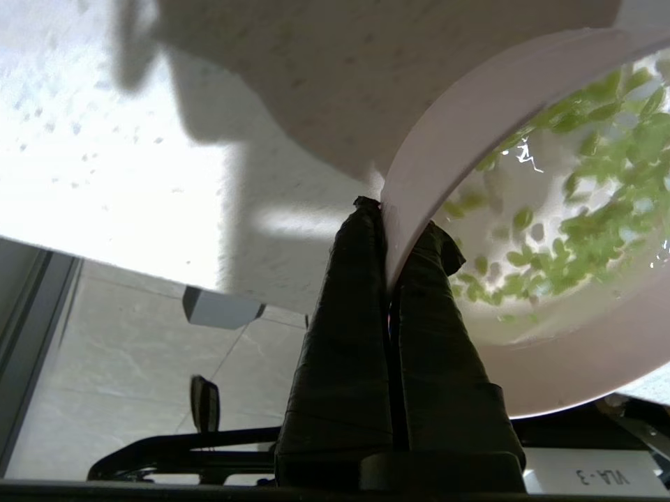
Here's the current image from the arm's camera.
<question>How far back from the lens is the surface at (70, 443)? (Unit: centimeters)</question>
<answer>194.0 centimeters.</answer>
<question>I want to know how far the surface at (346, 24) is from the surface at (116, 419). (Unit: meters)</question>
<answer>2.112 meters.</answer>
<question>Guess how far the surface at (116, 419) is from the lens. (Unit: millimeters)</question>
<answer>1880 millimeters.</answer>
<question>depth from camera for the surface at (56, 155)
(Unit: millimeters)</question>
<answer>155 millimeters.</answer>
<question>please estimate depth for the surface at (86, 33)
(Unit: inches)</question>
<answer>5.2 inches.</answer>
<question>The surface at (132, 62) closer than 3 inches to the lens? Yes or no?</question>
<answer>No.</answer>
